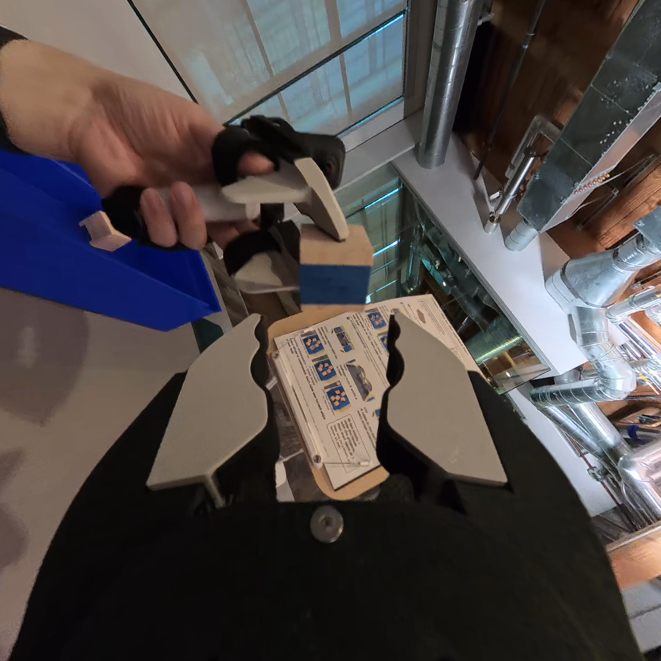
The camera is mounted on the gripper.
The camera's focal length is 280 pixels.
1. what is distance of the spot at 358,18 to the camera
94.5 inches.
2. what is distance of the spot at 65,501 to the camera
9.5 inches.
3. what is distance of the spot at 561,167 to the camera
72.8 inches.
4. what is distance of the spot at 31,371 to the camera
10.4 inches.
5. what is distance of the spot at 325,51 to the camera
98.6 inches.
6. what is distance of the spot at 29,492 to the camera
8.8 inches.
